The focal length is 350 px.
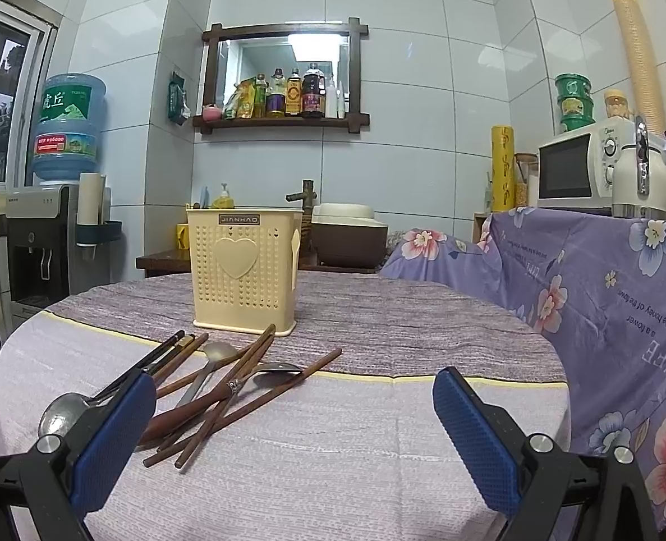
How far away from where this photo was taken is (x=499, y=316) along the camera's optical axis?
1.713 feet

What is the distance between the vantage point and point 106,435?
0.212 ft

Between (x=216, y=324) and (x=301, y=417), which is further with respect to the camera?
(x=216, y=324)

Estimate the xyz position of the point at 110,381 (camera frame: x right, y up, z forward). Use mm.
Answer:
(-199, -102, 254)

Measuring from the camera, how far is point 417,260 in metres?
0.990

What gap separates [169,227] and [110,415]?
1.347m

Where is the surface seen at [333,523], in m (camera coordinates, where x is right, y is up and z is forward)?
(0.004, -0.127, 0.141)

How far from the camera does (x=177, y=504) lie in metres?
0.139

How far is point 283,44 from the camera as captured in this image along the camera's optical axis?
134.9 centimetres

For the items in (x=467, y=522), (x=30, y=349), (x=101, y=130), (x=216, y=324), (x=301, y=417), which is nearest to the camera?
(x=467, y=522)

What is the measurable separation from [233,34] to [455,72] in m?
1.048

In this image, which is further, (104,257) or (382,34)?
(382,34)

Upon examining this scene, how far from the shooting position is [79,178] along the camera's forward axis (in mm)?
926

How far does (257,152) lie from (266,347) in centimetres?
124.0

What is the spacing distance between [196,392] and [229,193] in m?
1.314

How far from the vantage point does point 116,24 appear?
3.111ft

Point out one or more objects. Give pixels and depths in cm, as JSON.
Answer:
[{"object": "round table", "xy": [293, 517], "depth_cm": 14.4}, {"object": "cream utensil holder", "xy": [244, 273], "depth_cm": 40.8}]

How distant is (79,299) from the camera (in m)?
0.467
